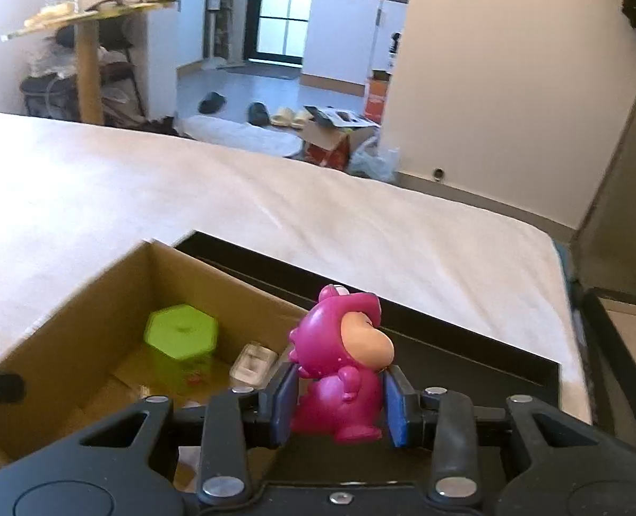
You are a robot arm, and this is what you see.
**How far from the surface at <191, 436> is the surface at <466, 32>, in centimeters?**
132.6 cm.

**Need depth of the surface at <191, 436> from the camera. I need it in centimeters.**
8.3 cm.

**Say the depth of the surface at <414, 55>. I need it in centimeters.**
115.3 cm.

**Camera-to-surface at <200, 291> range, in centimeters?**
26.3 cm.

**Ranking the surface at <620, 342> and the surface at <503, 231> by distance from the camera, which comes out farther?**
The surface at <503, 231>.

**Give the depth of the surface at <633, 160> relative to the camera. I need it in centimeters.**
44.0 cm.

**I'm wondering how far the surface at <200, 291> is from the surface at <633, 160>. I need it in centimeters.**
60.0 cm.

